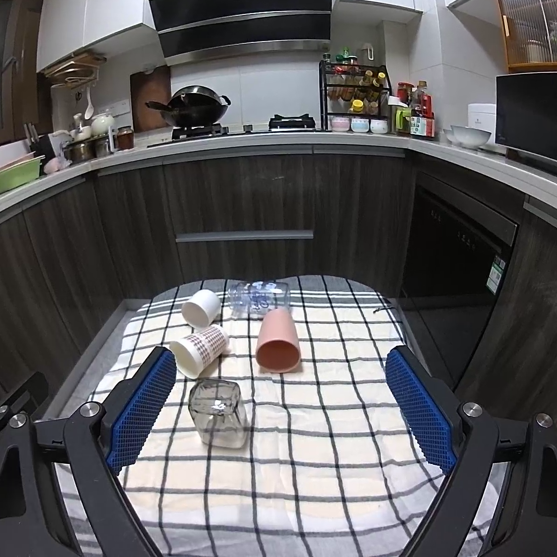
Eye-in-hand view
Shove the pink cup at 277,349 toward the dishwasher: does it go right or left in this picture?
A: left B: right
B
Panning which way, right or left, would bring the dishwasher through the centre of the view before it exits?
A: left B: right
B
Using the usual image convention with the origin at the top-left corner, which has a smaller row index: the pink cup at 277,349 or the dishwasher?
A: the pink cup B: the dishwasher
B
